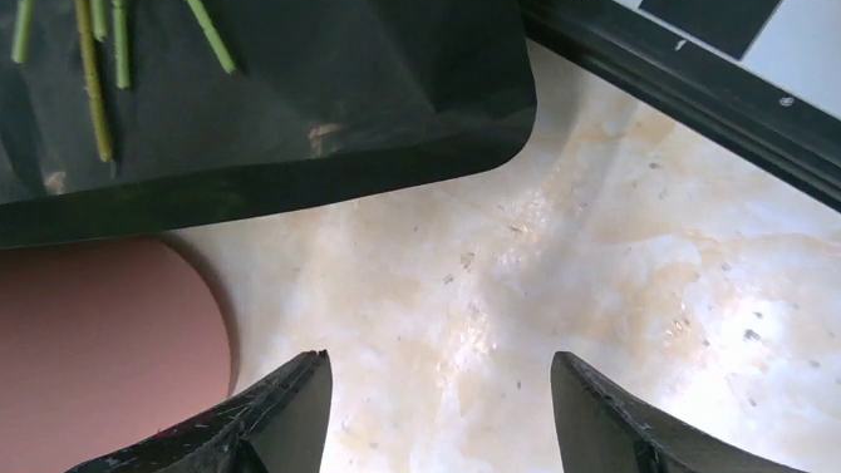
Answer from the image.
the thin green stem at (208, 31) depth estimate ... 25.0 centimetres.
L/R offset from the gripper to the black wrapping paper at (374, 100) ... Left 2.8 centimetres.
required lateral move for the chessboard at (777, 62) ... Right.
the thin green stem at (208, 31) sideways correction ... Left 10.8 centimetres.
